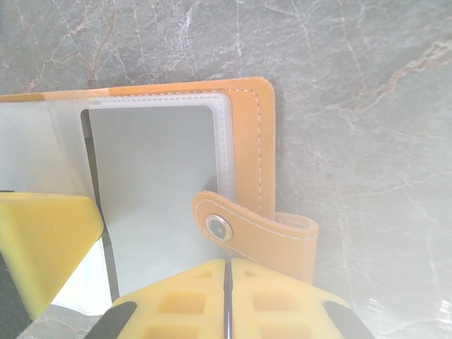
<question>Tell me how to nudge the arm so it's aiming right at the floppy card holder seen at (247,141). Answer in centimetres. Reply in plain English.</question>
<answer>Adjust 1cm right and 4cm up.</answer>
